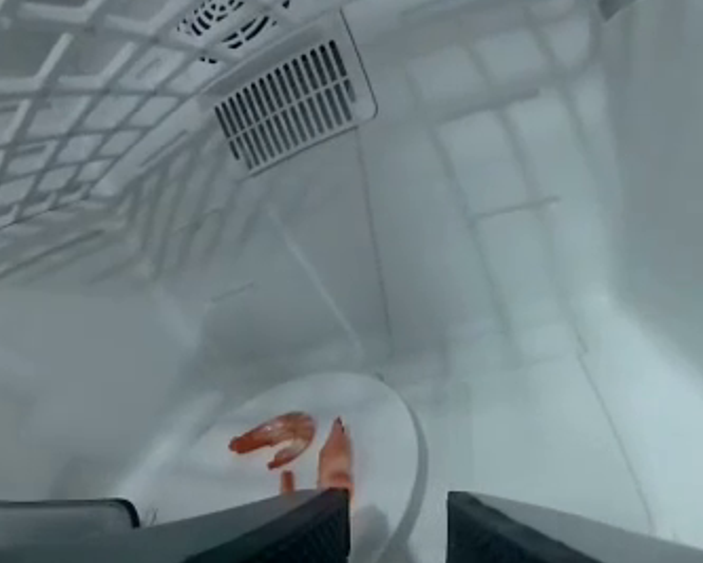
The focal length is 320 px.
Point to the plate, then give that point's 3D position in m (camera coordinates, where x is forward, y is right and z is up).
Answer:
(385, 445), at (0.127, 0.014, -0.072)

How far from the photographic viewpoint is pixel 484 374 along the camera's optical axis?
16.5 cm

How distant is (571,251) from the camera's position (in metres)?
0.163

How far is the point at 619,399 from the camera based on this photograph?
107 mm

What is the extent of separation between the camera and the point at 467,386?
6.36 inches

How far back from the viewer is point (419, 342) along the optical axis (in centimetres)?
21.5

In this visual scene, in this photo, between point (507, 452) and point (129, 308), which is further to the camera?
point (129, 308)

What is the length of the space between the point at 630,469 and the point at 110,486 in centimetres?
31.1

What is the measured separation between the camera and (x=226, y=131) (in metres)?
0.206

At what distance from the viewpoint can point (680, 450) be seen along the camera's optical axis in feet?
0.230

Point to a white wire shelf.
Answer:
(93, 64)

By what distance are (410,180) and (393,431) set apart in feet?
0.451

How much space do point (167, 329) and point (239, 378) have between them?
0.266 ft

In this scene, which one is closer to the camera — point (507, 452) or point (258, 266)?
point (507, 452)

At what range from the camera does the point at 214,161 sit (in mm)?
216

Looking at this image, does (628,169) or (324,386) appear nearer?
(628,169)

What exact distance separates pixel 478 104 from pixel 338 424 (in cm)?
18.4

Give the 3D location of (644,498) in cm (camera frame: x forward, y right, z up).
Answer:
(6.5, 10.0, -7.0)

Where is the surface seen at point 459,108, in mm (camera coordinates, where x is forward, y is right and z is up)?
(161, 55, 96)
